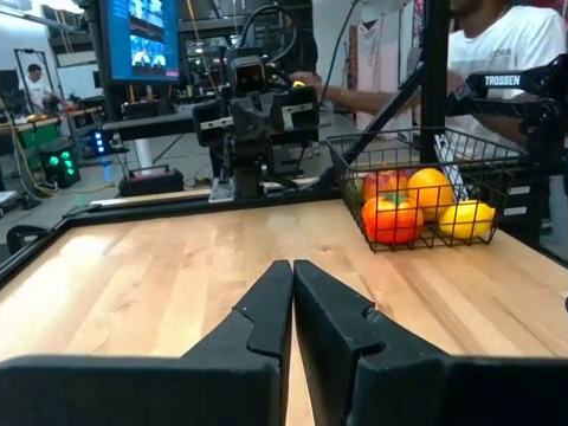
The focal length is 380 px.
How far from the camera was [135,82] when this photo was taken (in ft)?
4.255

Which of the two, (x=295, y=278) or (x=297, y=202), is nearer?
(x=295, y=278)

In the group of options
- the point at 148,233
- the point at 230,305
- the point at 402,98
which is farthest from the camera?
the point at 402,98

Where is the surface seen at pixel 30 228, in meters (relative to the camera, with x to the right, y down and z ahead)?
(-0.456, 0.028, 0.655)

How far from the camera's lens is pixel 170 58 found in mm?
1580

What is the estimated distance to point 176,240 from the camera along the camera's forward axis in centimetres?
63.0

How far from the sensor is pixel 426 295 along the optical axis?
431mm

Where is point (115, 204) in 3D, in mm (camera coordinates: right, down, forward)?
(-367, -20, 811)

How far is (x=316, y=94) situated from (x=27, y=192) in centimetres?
478.1

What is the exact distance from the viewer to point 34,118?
14.276 ft

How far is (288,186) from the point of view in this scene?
2.647ft

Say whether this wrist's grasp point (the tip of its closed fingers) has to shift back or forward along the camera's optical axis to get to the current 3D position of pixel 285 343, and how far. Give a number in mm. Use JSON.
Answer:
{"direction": "back", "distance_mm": 44}

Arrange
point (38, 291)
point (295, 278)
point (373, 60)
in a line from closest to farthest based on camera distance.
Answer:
point (295, 278) < point (38, 291) < point (373, 60)

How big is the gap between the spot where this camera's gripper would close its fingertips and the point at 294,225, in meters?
0.549

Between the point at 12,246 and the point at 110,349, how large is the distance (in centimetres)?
43.2

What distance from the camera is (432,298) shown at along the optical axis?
42.3 cm

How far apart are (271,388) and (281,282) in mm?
53

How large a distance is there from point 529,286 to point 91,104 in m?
5.506

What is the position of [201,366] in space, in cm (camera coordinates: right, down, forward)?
(-0.8, 1.4, 3.5)

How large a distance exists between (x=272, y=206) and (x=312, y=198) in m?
0.083

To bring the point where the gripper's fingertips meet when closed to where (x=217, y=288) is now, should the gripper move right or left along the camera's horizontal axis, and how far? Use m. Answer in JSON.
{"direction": "left", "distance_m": 0.087}

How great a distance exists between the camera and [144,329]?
406 mm

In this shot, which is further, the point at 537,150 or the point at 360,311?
the point at 537,150

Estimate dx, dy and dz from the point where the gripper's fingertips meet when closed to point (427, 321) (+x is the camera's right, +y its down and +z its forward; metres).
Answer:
(0.138, 0.087, 0.276)

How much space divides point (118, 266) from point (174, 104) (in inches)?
44.03

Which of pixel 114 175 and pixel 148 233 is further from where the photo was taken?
pixel 114 175

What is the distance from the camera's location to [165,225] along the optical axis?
70.3 cm
